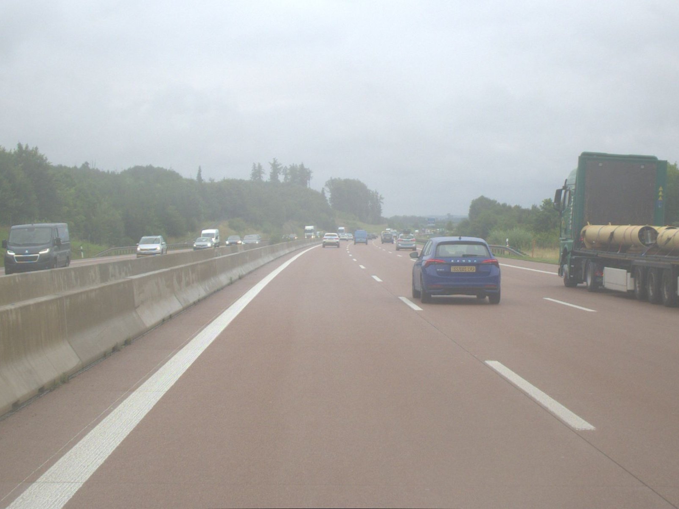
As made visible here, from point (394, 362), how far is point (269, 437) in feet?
21.2

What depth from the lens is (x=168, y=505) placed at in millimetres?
8209

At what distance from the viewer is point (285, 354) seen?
1819cm

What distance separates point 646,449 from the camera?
10.5m

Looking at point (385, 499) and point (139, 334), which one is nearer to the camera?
point (385, 499)

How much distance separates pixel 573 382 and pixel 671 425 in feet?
11.1

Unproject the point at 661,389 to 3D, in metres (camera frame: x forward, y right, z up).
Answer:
(14.76, 3.26, -1.36)

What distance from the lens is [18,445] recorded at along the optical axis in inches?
405

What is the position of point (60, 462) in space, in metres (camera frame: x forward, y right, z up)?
(9.50, -1.82, -1.36)

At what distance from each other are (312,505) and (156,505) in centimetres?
88

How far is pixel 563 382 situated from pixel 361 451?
5398 mm

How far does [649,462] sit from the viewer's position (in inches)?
394

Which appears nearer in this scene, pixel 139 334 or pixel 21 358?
pixel 21 358

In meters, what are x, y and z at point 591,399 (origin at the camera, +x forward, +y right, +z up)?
(13.61, 2.36, -1.35)

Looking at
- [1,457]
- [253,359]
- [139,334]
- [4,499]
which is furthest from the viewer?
[139,334]

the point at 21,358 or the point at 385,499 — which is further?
the point at 21,358

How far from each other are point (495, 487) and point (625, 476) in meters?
1.07

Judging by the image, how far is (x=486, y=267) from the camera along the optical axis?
29.9m

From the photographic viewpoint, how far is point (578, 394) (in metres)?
14.1

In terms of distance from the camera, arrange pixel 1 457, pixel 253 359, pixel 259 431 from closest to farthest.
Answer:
pixel 1 457 → pixel 259 431 → pixel 253 359

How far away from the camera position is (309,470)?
9338mm

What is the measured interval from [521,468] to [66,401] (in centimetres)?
500

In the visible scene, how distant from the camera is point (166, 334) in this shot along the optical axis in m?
21.4
